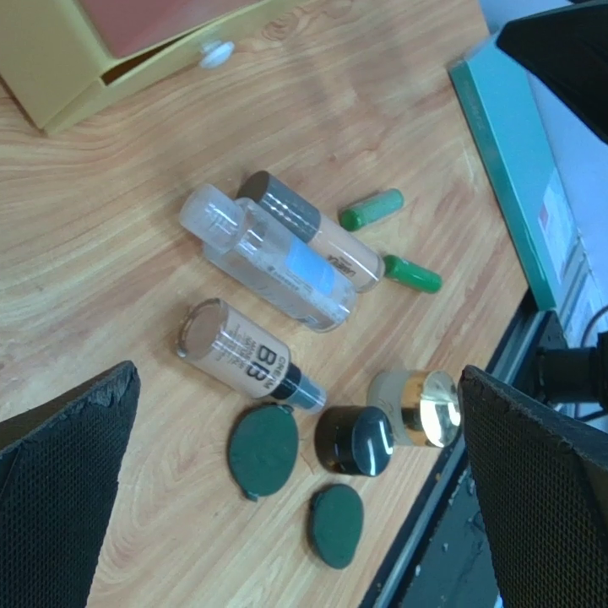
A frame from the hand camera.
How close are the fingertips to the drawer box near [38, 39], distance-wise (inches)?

6.6 inches.

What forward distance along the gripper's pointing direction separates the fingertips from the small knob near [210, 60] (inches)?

7.9 inches.

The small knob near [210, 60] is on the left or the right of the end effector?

Left.

